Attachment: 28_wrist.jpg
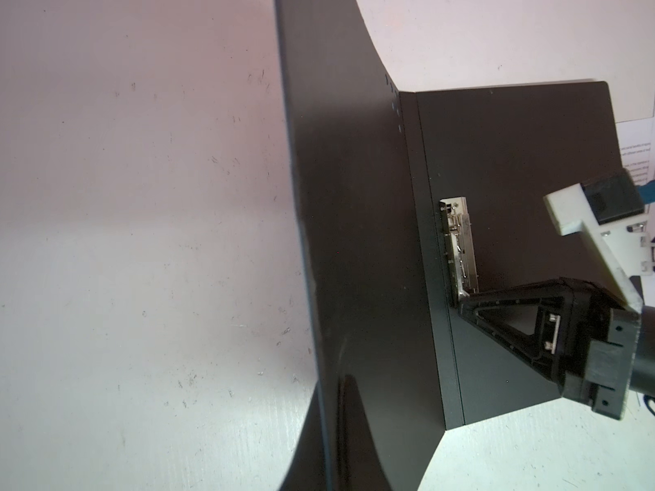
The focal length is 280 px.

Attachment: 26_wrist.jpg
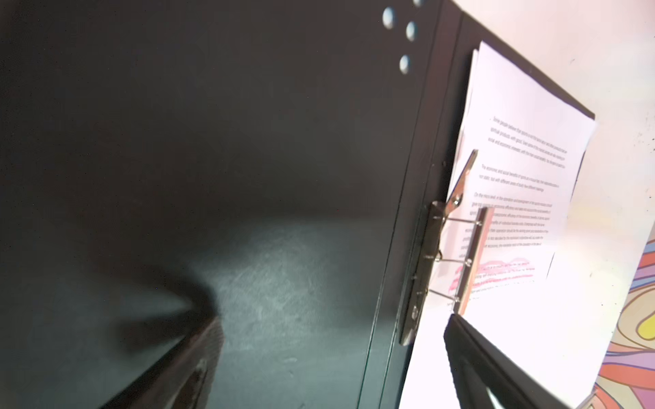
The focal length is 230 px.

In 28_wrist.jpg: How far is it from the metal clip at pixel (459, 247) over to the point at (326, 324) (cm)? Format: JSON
{"estimate_cm": 21.0}
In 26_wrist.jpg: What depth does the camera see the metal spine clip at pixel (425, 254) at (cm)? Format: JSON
{"estimate_cm": 15.9}
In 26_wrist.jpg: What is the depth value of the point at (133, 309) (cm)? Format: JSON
{"estimate_cm": 8.7}
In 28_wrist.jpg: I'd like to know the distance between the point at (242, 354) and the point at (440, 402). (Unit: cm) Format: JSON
{"estimate_cm": 18.6}
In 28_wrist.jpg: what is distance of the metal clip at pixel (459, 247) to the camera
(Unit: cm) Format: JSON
{"estimate_cm": 25.3}
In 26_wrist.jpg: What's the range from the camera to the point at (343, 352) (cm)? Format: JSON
{"estimate_cm": 14.3}
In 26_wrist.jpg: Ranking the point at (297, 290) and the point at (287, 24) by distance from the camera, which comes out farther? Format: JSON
{"estimate": "point at (297, 290)"}
